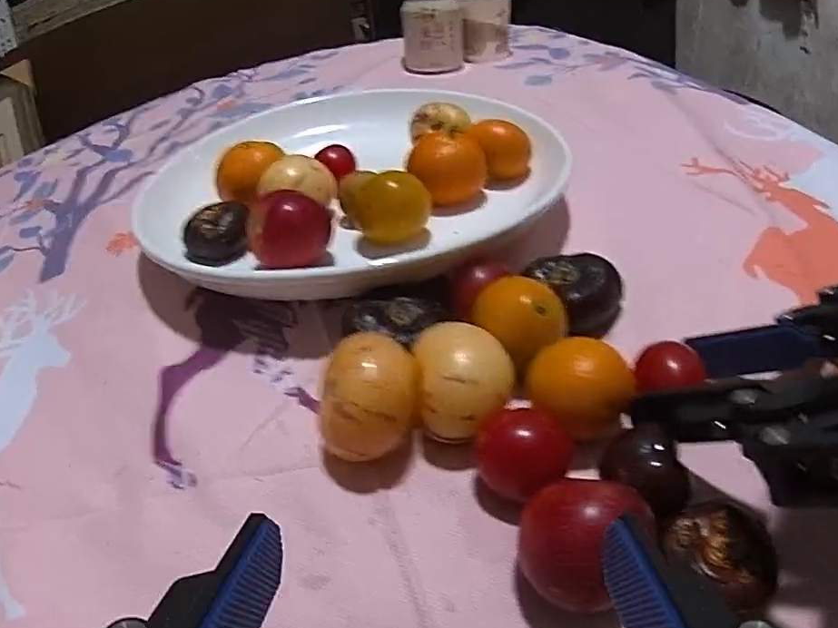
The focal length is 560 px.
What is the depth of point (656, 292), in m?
0.252
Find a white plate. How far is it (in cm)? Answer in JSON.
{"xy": [370, 122], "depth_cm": 38.8}
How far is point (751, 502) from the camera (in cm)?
16.9
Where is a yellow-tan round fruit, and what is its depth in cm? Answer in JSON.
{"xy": [295, 171], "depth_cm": 27.2}
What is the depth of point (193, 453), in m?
0.199
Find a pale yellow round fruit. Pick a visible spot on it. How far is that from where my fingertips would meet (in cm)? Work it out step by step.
Where the fingertips would meet: pixel (439, 528), depth ≈ 13.1 cm
Pale yellow round fruit: pixel (370, 377), depth ≈ 17.6 cm
Ahead = object depth - fingertip depth = 17.6 - 13.1 = 4.5 cm
Right of the fingertips ≈ -2.2 cm
Down from the fingertips ≈ -3.7 cm
Straight-line distance = sqrt(ahead^2 + right^2 + down^2) = sqrt(4.5^2 + (-2.2)^2 + (-3.7)^2) = 6.2 cm
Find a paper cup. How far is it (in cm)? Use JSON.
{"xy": [487, 8], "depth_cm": 51.5}
